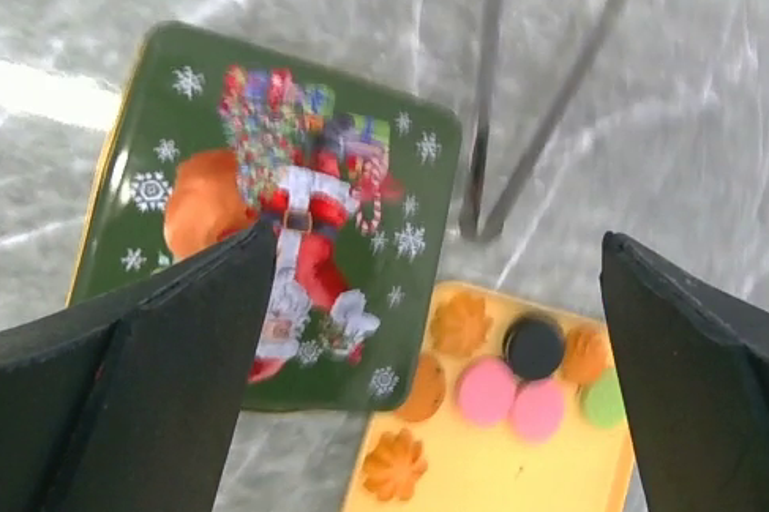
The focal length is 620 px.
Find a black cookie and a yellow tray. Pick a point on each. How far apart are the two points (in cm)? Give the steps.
Black cookie: at (534, 340), depth: about 43.0 cm
Yellow tray: at (491, 489), depth: about 42.6 cm
Gap across the image: about 10.7 cm
Depth gap = 43.0 - 42.6 = 0.4 cm
Total distance = sqrt(gap across the image^2 + depth gap^2) = sqrt(10.7^2 + 0.4^2) = 10.7 cm
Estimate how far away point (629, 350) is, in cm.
12.5
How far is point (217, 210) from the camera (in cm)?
28.9
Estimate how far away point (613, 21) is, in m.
0.484
